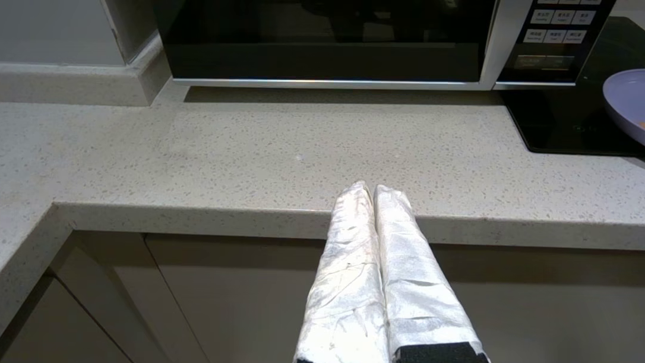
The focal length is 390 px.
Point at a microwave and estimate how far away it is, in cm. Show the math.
Position in the image: (445, 45)
Edge pixels: (163, 45), (593, 45)
Size in pixels = 593 − 163 = 430 px
Real size ≈ 47.7 cm
Distance from the camera = focal length × real size / size in pixels = 390 × 47.7 / 430 = 43.3 cm
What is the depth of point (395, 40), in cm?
42.3
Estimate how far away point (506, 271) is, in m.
0.420
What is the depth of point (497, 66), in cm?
43.8
